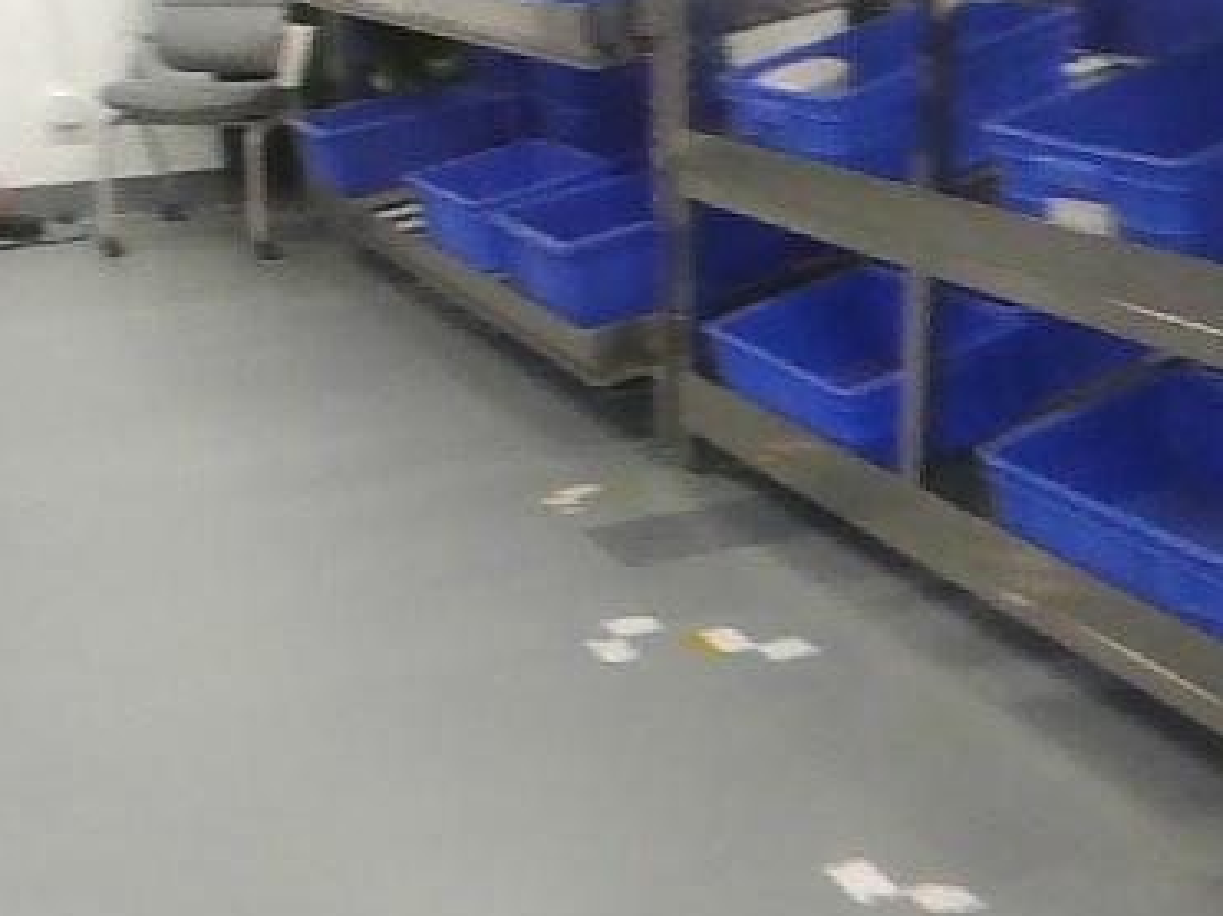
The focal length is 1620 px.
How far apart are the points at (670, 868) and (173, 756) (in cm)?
65.7
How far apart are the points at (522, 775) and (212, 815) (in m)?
0.359
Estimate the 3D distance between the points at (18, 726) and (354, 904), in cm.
60.8
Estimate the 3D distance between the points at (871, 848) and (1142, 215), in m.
0.728
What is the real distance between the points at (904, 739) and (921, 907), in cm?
33.2
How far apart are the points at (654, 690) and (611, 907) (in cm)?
50.9
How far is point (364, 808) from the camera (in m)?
1.853
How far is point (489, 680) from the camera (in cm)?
215.4
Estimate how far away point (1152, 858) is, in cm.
173.1
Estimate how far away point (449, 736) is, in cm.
201.5
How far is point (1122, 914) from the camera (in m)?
1.621
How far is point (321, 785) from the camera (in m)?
1.880
